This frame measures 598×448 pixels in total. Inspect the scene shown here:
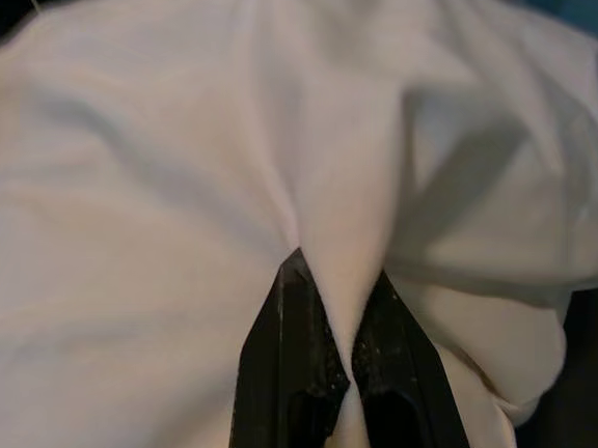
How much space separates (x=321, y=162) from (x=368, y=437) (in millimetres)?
57

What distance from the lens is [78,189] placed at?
0.131m

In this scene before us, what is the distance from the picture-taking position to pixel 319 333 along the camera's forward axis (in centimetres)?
7.1

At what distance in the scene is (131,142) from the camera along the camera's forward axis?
0.130 meters

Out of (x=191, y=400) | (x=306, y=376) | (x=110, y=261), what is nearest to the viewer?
(x=306, y=376)

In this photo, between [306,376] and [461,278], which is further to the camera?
[461,278]

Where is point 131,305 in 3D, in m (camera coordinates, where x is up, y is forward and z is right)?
(-0.021, 0.106, -0.043)

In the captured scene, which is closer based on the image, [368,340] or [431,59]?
[368,340]

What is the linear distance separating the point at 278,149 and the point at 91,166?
0.065 meters

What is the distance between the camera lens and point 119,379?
0.096 m

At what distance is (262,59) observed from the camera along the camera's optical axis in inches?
5.06

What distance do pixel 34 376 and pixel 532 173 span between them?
0.480 ft

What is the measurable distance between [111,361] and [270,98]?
0.080 metres

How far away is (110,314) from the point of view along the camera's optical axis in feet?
0.345

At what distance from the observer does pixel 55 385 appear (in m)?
0.100

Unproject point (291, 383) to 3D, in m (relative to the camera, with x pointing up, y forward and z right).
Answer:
(-0.024, 0.065, -0.001)

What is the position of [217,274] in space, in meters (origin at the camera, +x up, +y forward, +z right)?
(-0.013, 0.108, -0.021)

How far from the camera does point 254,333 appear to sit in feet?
0.244

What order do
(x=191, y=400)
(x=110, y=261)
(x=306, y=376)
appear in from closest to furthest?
(x=306, y=376) → (x=191, y=400) → (x=110, y=261)

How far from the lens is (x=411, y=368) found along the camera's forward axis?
0.223ft

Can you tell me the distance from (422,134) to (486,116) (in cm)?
2.8

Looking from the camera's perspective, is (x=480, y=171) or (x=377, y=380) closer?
(x=377, y=380)

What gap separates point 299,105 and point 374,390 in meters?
0.075
